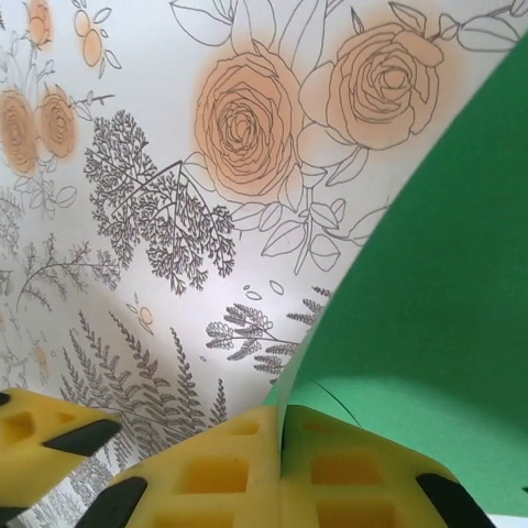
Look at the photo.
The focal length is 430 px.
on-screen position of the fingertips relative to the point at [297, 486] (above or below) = above
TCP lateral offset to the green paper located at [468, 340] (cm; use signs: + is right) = 4.2
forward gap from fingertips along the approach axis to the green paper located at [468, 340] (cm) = 0.9
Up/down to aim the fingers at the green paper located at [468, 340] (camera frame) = up
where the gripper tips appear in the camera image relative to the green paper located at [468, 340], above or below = below
